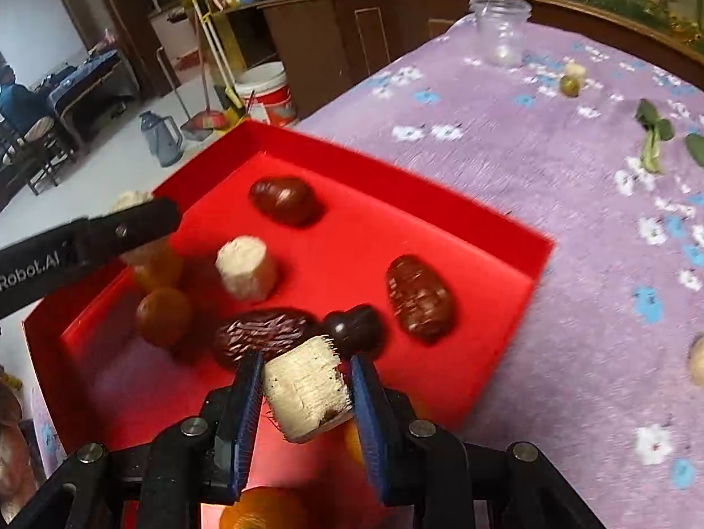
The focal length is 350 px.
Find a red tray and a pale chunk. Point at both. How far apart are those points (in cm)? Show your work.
Red tray: pixel (490, 230), depth ≈ 16.2 cm
Pale chunk: pixel (247, 268), depth ≈ 17.0 cm
Offset in the image plane ≈ 12.7 cm
Depth offset = 17.0 - 16.2 = 0.8 cm
Distance = sqrt(offset in the image plane^2 + depth offset^2) = sqrt(12.7^2 + 0.8^2) = 12.7 cm
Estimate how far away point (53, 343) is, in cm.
20.4
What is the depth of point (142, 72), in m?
2.872
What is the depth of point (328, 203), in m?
0.225
